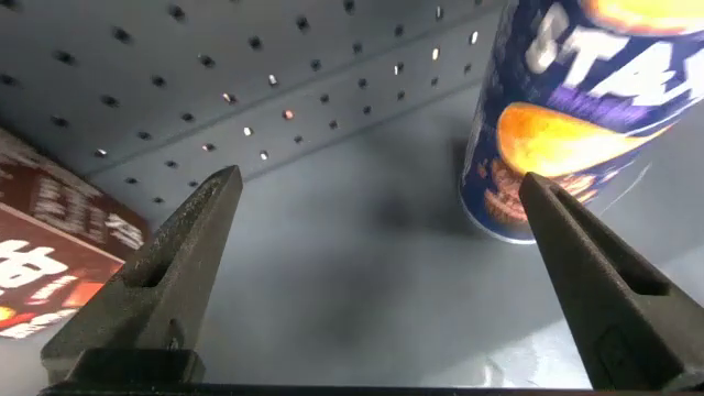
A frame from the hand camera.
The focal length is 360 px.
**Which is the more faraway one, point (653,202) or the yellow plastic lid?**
no yellow plastic lid in this image

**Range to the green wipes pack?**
not found

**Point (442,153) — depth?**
23.2 centimetres

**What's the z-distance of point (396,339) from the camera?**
18.2 centimetres

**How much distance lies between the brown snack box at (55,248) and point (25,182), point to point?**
3.2 centimetres

